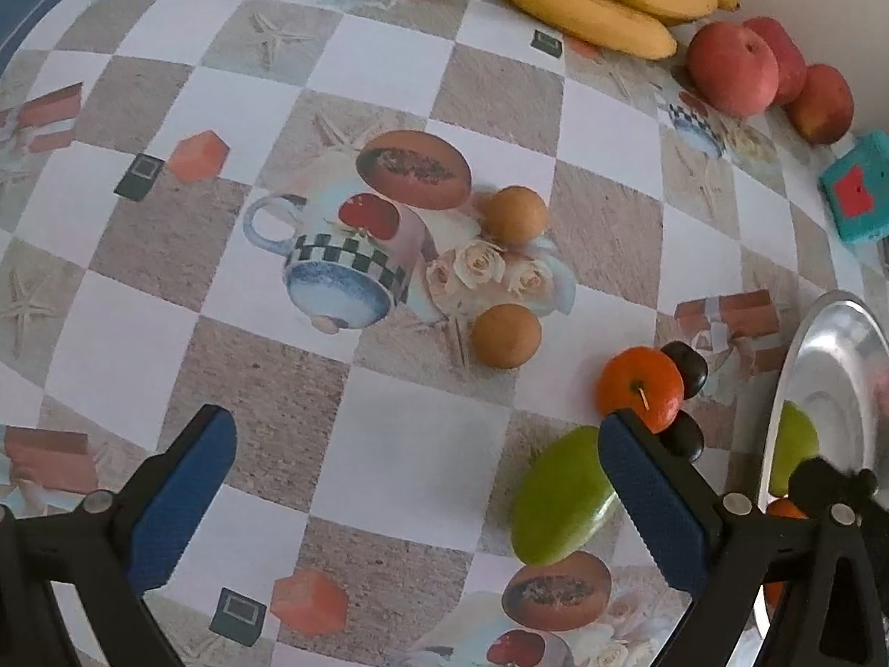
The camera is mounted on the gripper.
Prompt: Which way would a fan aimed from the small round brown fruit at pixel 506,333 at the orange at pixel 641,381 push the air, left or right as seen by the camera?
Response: right

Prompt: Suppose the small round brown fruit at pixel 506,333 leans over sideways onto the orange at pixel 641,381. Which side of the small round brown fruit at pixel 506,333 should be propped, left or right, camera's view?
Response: right

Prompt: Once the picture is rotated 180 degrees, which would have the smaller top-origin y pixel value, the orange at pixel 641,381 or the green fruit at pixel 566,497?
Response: the green fruit

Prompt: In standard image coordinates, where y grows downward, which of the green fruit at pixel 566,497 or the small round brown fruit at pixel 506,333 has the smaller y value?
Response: the small round brown fruit

